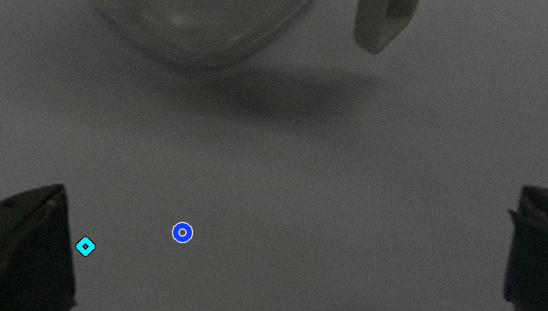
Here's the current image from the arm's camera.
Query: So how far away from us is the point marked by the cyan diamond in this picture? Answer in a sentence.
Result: Measured from the camera, the point marked by the cyan diamond is 13.5 centimeters away.
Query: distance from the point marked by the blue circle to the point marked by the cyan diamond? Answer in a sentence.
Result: In the real scene, the point marked by the blue circle and the point marked by the cyan diamond are separated by 2.6 centimeters, point to point.
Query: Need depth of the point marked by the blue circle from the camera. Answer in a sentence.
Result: The camera is separated from the point marked by the blue circle by 13.9 centimeters.
